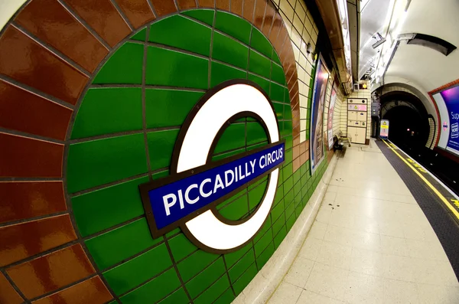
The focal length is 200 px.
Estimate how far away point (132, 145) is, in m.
0.589
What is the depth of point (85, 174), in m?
0.533
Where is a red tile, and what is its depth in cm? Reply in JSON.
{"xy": [51, 271], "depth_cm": 52.6}
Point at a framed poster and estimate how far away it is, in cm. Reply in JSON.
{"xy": [318, 115], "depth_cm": 225.3}
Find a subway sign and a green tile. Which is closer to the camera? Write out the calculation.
Subway sign: at (217, 176), depth ≈ 80.0 cm
Green tile: at (105, 161), depth ≈ 55.4 cm
Compare the depths: 55.4 < 80.0
Answer: green tile
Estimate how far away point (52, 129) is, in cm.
48.3
